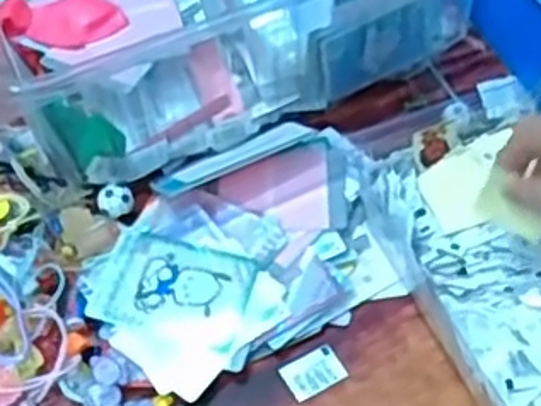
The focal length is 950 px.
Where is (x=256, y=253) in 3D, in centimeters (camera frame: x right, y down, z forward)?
(-0.8, 3.1, 57.7)

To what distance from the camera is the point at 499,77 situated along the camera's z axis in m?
0.690

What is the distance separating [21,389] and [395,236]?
0.233 metres

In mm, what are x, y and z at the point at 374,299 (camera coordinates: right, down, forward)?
(63, 58, 574)

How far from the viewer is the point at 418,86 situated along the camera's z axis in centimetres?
68.6

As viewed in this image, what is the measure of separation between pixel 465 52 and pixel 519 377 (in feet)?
0.913

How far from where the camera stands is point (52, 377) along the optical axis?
1.781 ft

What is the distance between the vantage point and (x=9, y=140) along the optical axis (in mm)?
644

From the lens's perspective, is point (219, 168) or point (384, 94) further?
point (384, 94)

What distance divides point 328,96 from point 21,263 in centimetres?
23.4

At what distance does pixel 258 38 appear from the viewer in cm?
64.3

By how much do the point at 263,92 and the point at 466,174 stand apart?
149mm

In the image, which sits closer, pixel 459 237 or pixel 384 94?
pixel 459 237

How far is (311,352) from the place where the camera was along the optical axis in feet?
1.808

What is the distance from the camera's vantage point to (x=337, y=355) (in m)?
0.550

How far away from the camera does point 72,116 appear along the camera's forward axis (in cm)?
59.3

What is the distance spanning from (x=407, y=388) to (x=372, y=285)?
2.78 inches

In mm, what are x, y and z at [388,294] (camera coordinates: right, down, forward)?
(71, 55, 575)

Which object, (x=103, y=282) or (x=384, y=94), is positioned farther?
(x=384, y=94)

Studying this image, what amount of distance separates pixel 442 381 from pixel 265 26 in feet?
0.857

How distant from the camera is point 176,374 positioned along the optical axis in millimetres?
536

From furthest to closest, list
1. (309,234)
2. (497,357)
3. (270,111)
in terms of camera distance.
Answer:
1. (270,111)
2. (309,234)
3. (497,357)

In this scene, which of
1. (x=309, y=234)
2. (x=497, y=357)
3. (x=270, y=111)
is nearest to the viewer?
(x=497, y=357)
